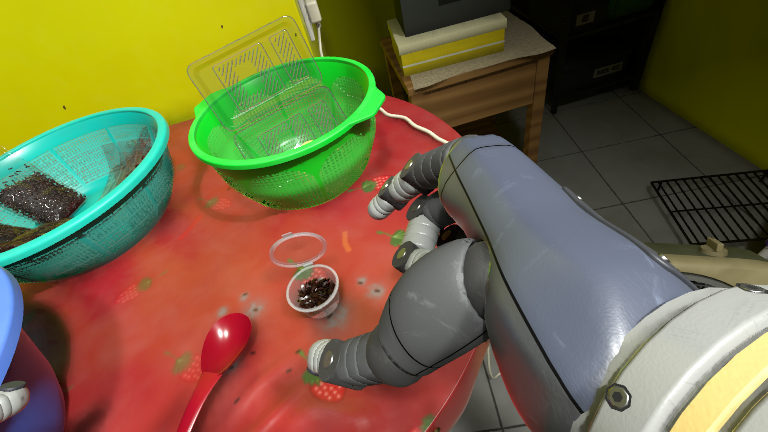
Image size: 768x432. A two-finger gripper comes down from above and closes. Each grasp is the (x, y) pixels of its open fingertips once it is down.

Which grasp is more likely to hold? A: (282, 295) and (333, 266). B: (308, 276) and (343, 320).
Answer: B

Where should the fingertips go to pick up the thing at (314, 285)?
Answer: [[294, 317], [346, 283]]

